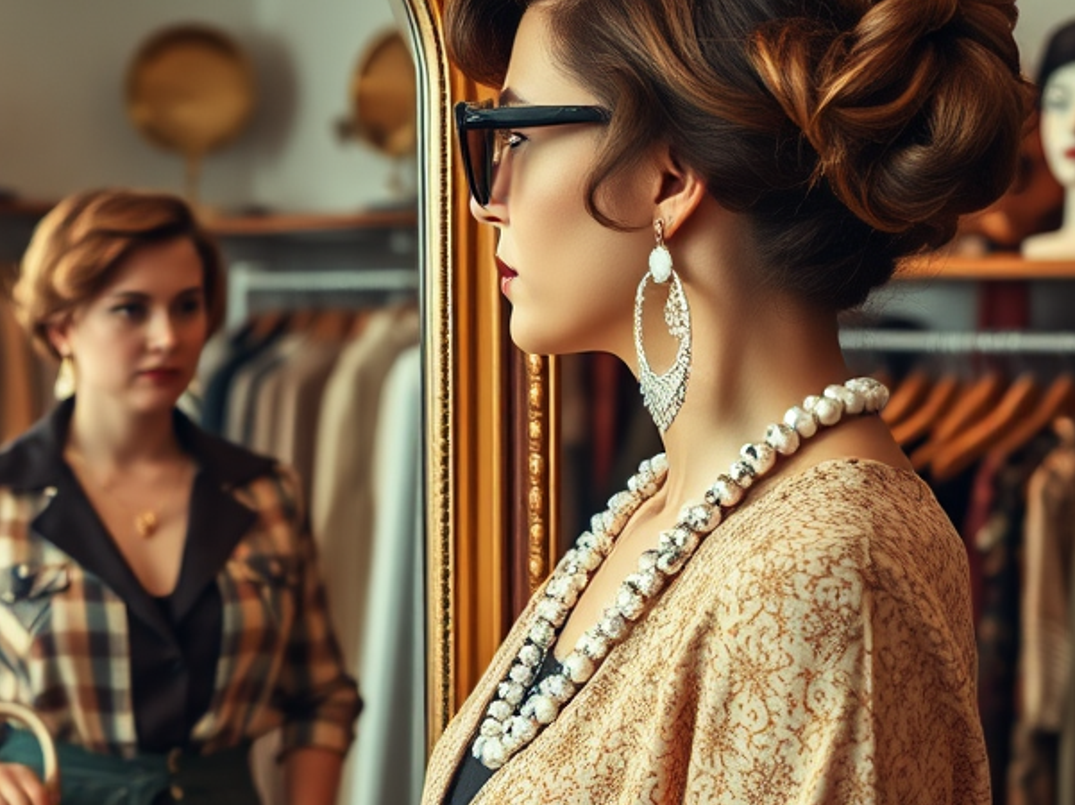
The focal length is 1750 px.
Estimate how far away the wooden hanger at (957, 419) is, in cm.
241.0
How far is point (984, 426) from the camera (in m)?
2.352
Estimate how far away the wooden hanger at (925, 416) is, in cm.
243.8
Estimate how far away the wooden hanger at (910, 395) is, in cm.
250.0
